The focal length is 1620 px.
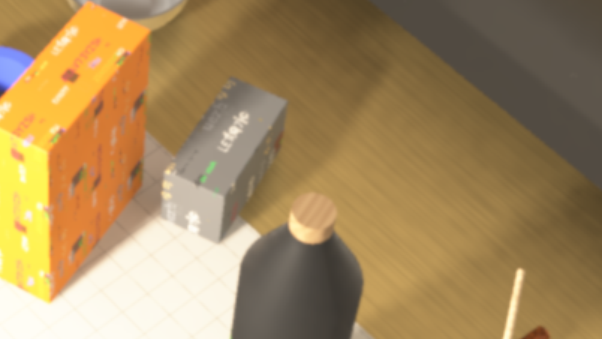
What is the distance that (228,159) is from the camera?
4.607 feet

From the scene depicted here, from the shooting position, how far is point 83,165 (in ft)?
4.26

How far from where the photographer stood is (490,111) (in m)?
1.56

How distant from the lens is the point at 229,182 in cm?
138.9

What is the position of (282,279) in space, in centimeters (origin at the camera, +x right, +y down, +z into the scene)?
(-1.3, 7.4, 110.2)

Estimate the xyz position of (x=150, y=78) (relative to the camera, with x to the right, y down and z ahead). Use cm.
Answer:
(-14.4, -8.6, 154.4)

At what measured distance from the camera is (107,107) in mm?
1289

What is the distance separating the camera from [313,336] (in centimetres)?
112.1

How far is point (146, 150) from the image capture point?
1489 millimetres

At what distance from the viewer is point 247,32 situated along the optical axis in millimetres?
1594

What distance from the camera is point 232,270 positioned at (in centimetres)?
141.9
